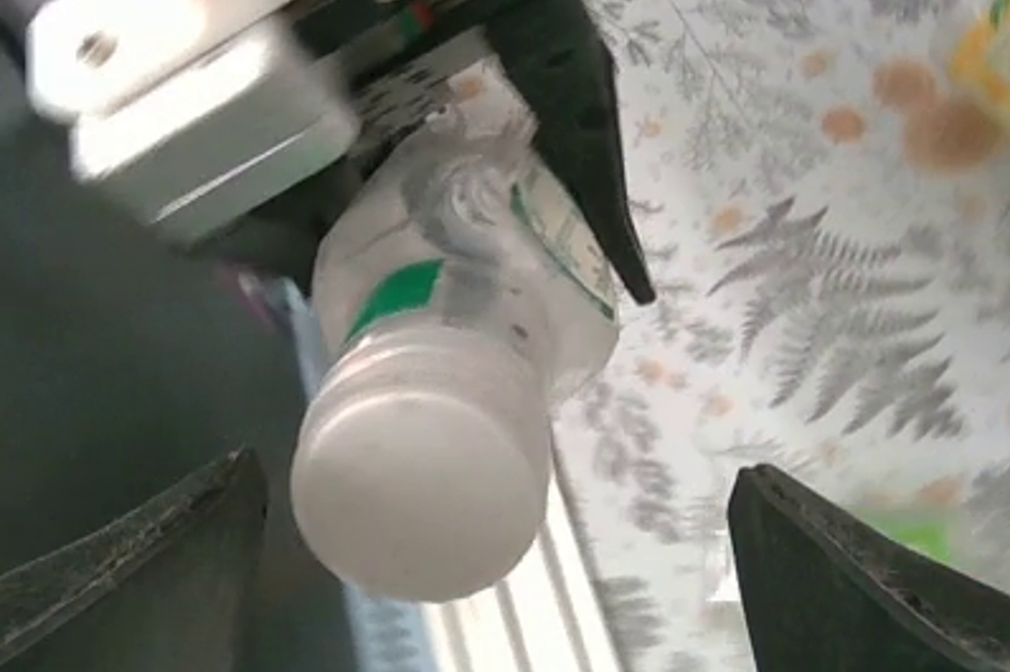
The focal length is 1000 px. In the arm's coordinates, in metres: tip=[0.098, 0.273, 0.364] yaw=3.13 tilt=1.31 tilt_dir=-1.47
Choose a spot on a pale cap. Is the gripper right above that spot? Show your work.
Pale cap: at (422, 472)
Going straight down, the gripper lands at: (495, 481)
Offset right in the picture ≈ -0.010 m
Offset up in the picture ≈ 0.002 m
Picture right, in the arm's axes = (cos(yaw), sin(yaw)) = (cos(3.13), sin(3.13)) = (-1.000, 0.012)
Picture up, in the arm's axes = (-sin(yaw), cos(yaw)) = (-0.012, -1.000)
Move = offset right · picture right + offset up · picture up = -0.010 · (-1.000, 0.012) + 0.002 · (-0.012, -1.000) = (0.010, -0.002) m
Goal = tip + move = (0.098, 0.273) + (0.010, -0.002) = (0.108, 0.271) m
Distance to move = √(0.010² + (-0.002)²) = 0.010 m
Lined up (within 0.02 m)? 0.010 < 0.02, so yes
